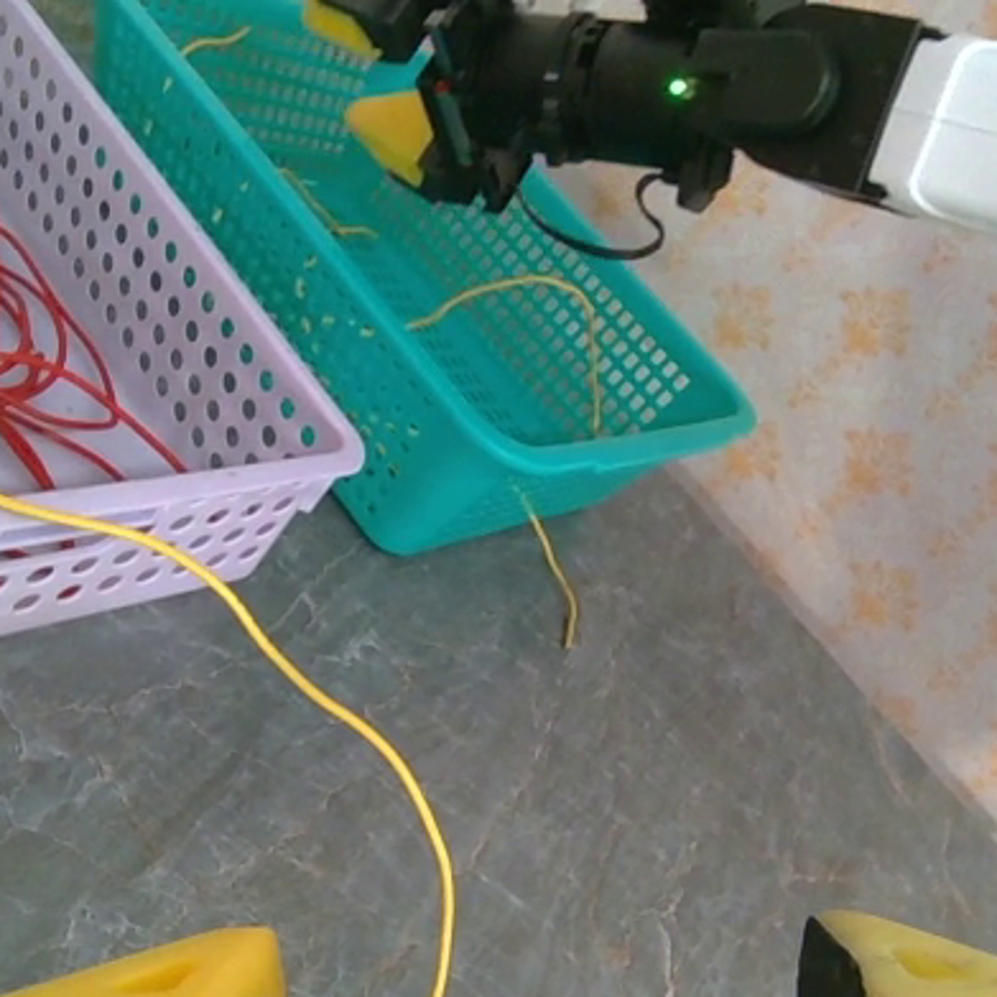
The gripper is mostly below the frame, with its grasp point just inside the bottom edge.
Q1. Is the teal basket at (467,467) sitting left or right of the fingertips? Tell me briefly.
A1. Left, judging by the image.

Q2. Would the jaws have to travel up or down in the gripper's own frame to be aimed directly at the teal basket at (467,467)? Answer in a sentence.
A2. The gripper should go down.

